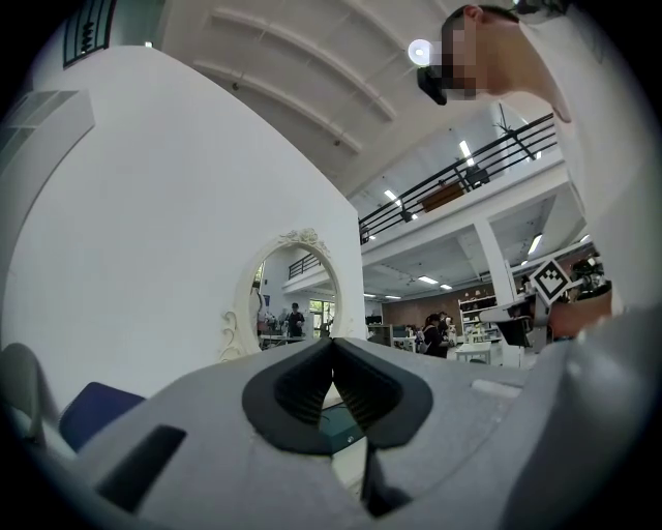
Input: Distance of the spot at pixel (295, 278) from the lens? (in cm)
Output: About 74.3 centimeters.
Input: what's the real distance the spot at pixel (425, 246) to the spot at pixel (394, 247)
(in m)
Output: About 0.618 meters.
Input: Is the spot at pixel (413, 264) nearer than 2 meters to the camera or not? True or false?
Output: False.
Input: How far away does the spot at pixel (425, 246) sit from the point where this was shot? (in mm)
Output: About 2644 millimeters.
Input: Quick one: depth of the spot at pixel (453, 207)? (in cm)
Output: About 206.0 centimeters.
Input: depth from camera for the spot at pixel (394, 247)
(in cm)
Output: About 305.3 centimeters.
